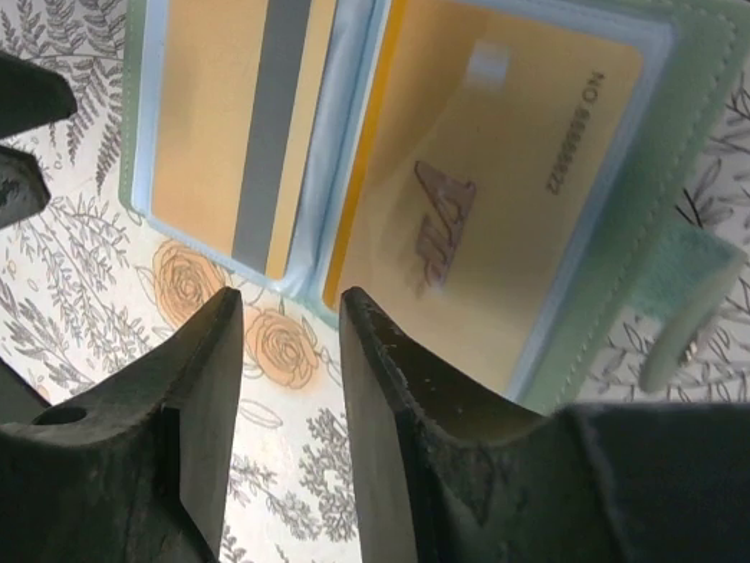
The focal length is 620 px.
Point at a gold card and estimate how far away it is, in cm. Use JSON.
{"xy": [500, 88], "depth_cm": 12.7}
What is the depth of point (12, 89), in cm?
18.7
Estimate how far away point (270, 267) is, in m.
0.180
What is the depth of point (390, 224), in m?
0.153
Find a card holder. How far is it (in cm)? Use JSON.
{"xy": [420, 109], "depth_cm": 14.0}
